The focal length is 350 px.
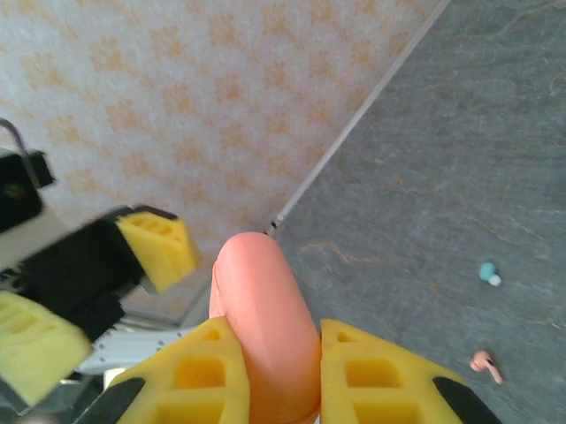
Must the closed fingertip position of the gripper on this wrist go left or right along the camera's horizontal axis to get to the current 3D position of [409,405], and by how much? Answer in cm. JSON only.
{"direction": "right", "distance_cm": 2.0}

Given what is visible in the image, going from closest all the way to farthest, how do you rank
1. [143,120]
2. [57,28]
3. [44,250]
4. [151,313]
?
[44,250] → [57,28] → [143,120] → [151,313]

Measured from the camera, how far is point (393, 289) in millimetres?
479

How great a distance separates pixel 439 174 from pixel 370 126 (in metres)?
0.19

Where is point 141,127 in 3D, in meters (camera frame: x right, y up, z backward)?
(-0.255, 0.144, -0.607)

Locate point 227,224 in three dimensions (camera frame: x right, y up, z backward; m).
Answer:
(-0.133, -0.036, -0.783)

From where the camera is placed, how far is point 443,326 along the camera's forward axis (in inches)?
16.21

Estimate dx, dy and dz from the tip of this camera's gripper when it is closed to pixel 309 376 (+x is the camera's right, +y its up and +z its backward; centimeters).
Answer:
(0.4, -0.1, 1.9)

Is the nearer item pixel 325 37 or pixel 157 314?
pixel 325 37

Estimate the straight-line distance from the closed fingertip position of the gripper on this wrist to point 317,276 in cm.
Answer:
50.5

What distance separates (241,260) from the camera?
0.10 m

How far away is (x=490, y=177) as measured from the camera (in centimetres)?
44.2

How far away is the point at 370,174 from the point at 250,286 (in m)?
0.54

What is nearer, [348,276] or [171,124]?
[348,276]

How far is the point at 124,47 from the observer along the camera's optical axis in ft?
1.76

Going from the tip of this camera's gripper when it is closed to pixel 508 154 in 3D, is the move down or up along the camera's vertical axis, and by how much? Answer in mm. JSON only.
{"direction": "up", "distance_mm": 105}

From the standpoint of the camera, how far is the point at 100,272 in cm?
22.6

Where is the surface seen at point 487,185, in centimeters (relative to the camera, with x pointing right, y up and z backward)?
(25.8, 3.1, -44.0)

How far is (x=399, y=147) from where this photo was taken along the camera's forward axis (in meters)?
0.57

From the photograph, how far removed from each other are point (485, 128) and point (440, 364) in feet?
1.04

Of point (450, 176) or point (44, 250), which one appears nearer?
point (44, 250)

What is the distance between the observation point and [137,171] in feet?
2.11

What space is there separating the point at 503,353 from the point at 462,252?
0.12 m

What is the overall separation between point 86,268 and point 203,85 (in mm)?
472

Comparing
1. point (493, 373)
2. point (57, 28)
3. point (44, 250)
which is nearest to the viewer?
point (44, 250)

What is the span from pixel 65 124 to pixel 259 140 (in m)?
0.34

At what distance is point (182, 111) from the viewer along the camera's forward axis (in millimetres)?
621
